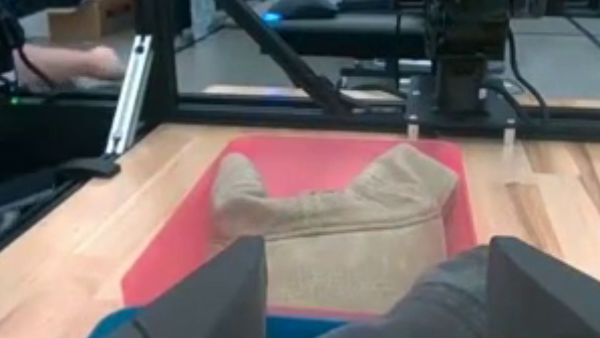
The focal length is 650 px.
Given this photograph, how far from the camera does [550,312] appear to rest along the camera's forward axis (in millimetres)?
82

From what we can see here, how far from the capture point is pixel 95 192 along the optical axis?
0.62m

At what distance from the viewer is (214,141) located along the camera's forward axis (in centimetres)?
74.6

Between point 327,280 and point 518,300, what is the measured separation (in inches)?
10.52

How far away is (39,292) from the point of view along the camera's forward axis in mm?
457

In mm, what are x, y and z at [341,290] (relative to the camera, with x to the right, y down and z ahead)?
(22, 65, 350)

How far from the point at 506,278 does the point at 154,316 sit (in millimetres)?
51

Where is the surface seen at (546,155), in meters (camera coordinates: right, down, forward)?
(0.263, -0.014, 0.685)

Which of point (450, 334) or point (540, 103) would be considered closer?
point (450, 334)

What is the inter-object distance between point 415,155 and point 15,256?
31.4 centimetres

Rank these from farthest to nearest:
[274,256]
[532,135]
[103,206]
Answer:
1. [532,135]
2. [103,206]
3. [274,256]

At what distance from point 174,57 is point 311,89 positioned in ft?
0.58

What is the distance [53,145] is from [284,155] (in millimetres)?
431

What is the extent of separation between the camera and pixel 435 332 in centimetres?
24.0

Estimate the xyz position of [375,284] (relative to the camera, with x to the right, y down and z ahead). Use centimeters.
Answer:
(4.2, 6.4, 35.9)

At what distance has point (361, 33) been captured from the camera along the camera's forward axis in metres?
1.10

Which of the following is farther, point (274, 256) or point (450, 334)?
point (274, 256)

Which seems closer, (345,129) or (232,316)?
(232,316)

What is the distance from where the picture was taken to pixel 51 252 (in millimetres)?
510

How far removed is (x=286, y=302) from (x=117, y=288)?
169 millimetres

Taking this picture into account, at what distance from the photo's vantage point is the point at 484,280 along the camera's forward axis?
0.844 ft

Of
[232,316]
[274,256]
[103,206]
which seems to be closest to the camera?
[232,316]

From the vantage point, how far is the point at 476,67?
2.398 feet
